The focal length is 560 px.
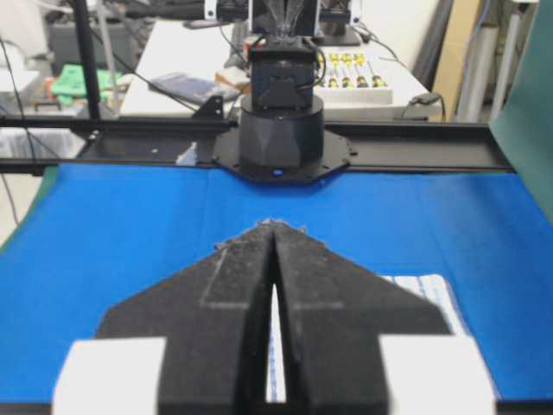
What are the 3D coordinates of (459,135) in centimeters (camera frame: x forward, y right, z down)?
(96.2, 31.9, -13.8)

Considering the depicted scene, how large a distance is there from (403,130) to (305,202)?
1.001ft

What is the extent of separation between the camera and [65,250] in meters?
0.64

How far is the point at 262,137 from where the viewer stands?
0.78 m

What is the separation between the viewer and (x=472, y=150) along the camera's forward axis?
911mm

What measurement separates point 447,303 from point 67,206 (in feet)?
1.55

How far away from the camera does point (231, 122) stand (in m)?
0.94

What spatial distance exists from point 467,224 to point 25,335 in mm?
524

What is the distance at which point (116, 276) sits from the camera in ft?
1.96

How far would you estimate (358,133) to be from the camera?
954 millimetres

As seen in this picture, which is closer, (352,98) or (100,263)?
(100,263)

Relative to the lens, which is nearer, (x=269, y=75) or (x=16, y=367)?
(x=16, y=367)

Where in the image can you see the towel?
(432, 298)

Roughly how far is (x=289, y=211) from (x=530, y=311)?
304mm

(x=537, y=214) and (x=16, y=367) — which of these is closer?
(x=16, y=367)

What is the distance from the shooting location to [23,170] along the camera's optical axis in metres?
0.81

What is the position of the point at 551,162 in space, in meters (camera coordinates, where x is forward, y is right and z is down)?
(0.740, 0.367, -0.069)

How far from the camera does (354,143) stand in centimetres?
91.6
